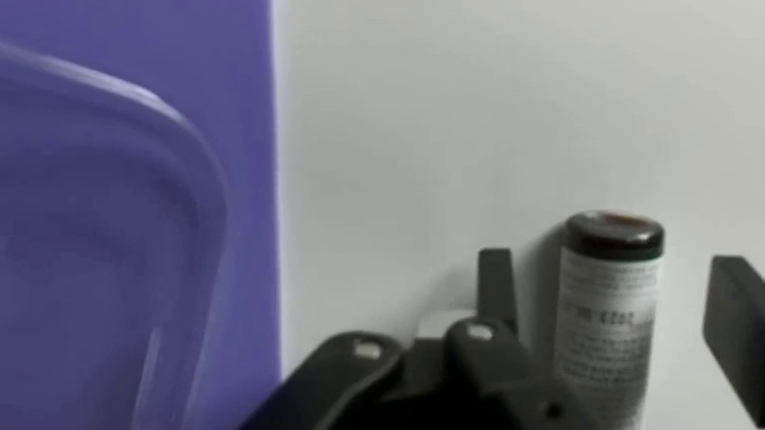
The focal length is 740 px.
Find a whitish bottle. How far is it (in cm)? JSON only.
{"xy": [608, 320], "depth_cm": 17.0}
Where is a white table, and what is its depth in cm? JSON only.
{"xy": [738, 51], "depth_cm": 19.0}
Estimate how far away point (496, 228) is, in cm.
18.3
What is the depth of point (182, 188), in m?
0.156
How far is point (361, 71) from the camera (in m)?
0.162
